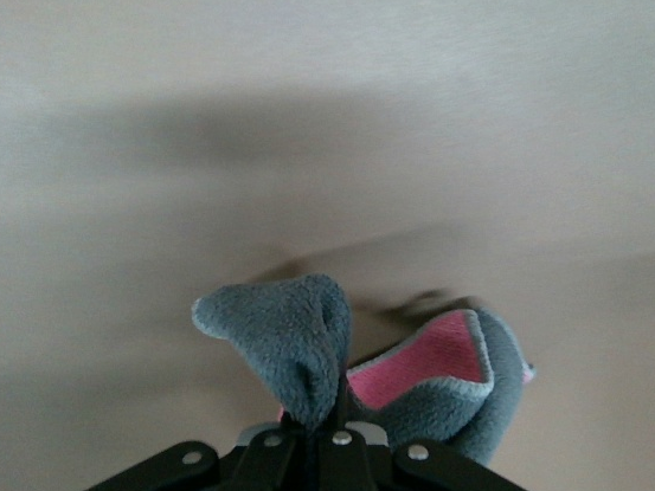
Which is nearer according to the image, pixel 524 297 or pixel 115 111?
pixel 115 111

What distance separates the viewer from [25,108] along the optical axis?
0.672 feet

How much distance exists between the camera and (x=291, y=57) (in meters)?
0.197

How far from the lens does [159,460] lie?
0.367 feet

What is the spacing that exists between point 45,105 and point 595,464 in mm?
342

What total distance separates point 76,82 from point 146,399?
160 millimetres

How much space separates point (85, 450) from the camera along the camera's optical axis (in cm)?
25.8

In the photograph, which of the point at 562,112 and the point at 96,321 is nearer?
the point at 562,112

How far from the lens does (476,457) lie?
0.533ft

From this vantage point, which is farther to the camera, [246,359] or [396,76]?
[396,76]

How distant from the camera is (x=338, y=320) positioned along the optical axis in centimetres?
15.5

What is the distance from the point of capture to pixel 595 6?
7.42 inches

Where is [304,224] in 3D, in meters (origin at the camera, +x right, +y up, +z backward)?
(-0.010, 0.010, -0.219)

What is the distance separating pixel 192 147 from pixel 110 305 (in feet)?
0.298

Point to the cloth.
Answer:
[442, 380]

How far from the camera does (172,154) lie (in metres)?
0.210

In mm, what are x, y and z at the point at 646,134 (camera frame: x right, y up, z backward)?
(149, 52, -204)

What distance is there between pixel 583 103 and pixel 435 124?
6.9 cm
